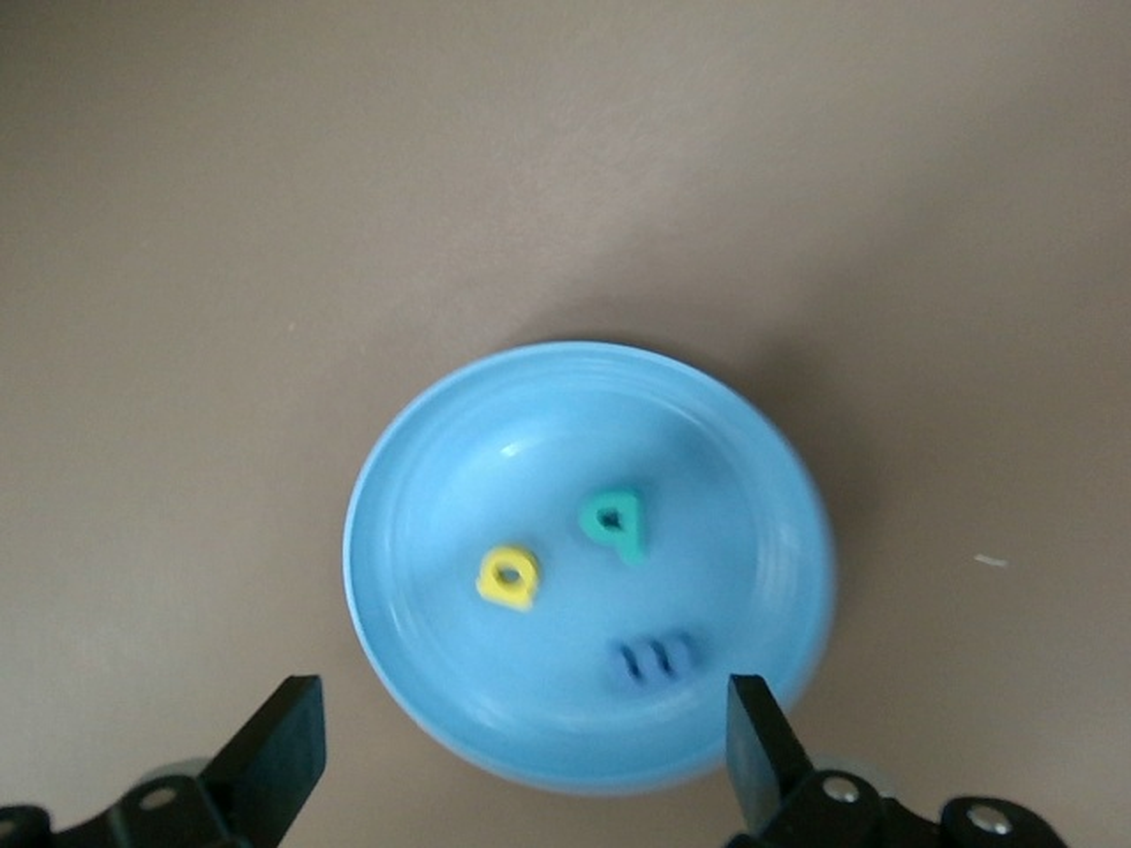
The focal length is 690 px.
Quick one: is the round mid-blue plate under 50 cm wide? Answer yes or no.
yes
